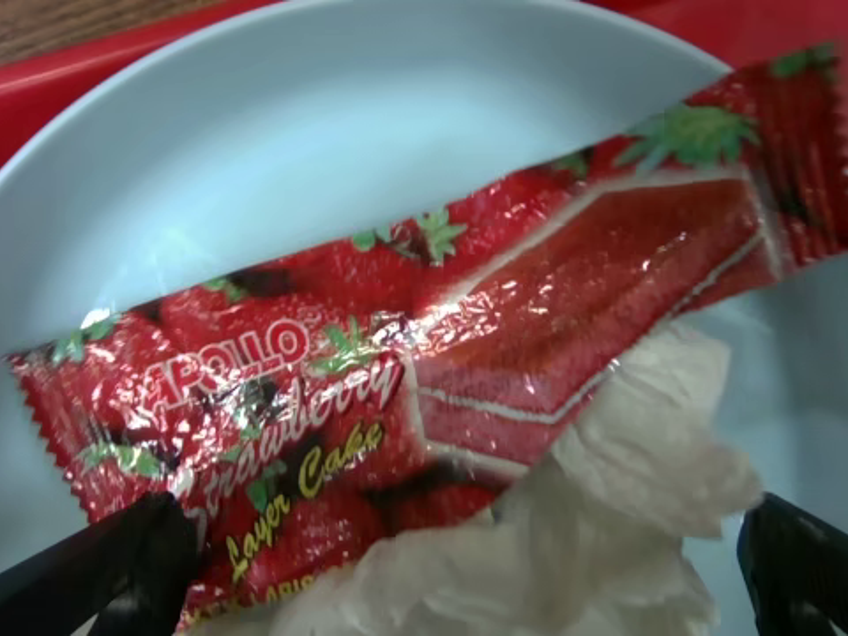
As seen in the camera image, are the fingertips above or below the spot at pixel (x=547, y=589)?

Above

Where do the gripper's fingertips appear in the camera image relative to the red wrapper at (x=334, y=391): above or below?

Below

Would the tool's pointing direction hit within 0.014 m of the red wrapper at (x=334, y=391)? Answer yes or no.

No

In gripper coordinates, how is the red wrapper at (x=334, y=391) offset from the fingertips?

0.020 m to the left; 0.021 m up; 0.007 m forward

